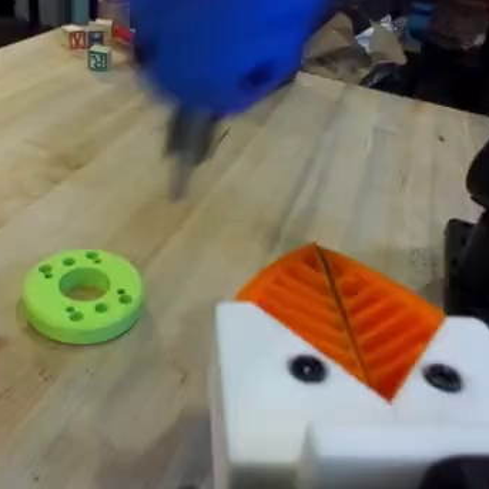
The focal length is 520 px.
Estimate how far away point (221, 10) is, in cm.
10.1
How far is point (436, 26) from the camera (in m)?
1.80
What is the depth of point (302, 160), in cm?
64.7
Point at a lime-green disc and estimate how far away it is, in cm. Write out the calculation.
Location: (81, 284)
Endpoints: (22, 297), (141, 297)
Span in the image = 141 − 22 = 119 px
True span ≈ 8.5 cm
Depth = focal length × true span / span in the image = 520 × 8.5 / 119 = 37.1 cm
